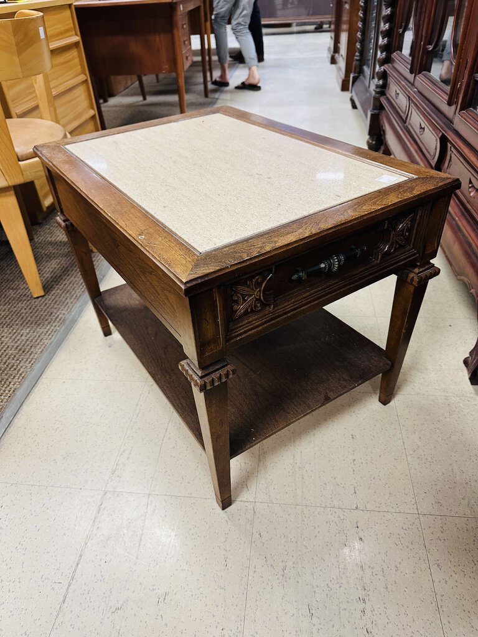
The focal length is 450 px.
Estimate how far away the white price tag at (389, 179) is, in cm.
80.6
